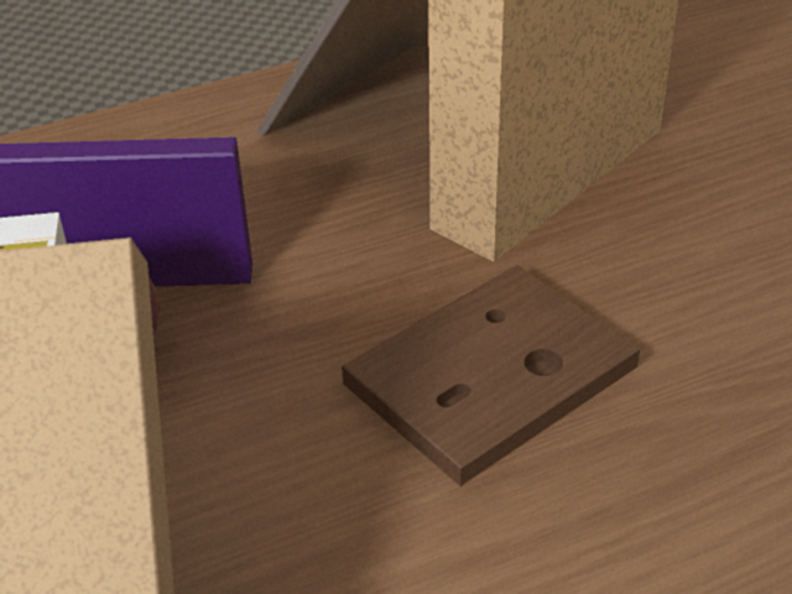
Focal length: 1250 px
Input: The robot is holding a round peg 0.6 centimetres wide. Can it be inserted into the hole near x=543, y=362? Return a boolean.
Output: True
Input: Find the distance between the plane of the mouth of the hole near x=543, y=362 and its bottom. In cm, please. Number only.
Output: 0.6
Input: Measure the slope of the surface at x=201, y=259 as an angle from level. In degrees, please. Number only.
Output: 90
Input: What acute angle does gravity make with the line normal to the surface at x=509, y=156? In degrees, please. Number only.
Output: 90
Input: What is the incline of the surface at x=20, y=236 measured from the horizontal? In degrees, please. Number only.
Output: 0
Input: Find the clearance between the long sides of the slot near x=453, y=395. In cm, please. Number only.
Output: 0.6
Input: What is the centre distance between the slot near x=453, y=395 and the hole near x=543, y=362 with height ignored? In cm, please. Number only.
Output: 3.2
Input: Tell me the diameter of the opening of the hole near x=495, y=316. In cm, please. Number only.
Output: 0.7
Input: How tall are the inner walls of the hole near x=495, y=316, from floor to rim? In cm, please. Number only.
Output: 0.5
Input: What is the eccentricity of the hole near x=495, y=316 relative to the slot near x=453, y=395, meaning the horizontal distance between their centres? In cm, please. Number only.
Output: 3.9
